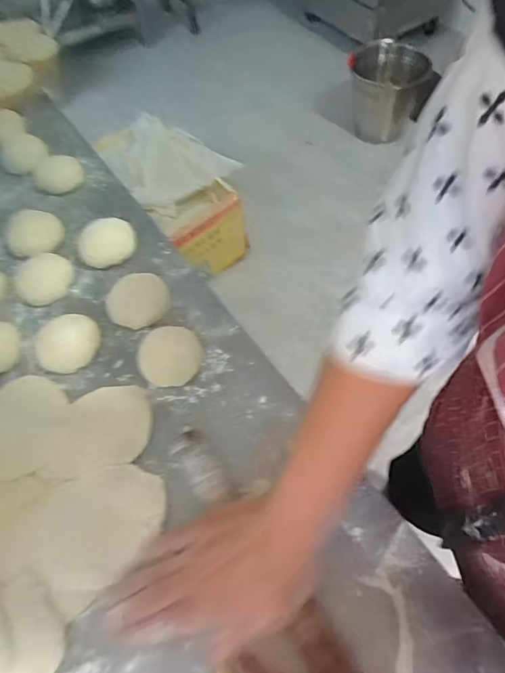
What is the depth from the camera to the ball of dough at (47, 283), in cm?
53.5
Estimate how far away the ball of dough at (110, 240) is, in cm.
54.9
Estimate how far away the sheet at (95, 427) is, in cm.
43.0
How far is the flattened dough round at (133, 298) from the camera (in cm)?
50.7
